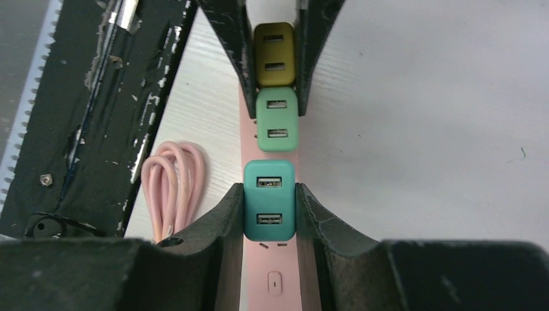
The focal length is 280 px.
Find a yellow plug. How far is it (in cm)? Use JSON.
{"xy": [273, 35], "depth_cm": 17.4}
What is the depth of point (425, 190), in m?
0.238
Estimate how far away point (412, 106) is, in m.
0.239
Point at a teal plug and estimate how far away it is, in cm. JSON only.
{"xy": [269, 174], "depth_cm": 13.7}
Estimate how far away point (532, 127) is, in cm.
23.3
